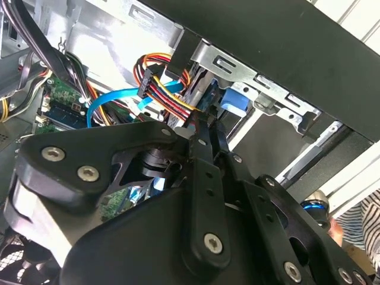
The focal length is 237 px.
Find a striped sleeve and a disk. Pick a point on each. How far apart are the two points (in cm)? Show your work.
Striped sleeve: at (366, 221), depth ≈ 62.8 cm
Disk: at (231, 101), depth ≈ 14.5 cm
Offset in the image plane ≈ 51.2 cm
Depth offset = 62.8 - 14.5 = 48.3 cm
Total distance = √(offset in the image plane² + depth offset²) = √(51.2² + 48.3²) = 70.4 cm
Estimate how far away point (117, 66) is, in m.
0.296
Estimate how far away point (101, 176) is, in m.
0.072
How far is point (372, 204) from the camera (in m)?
0.609
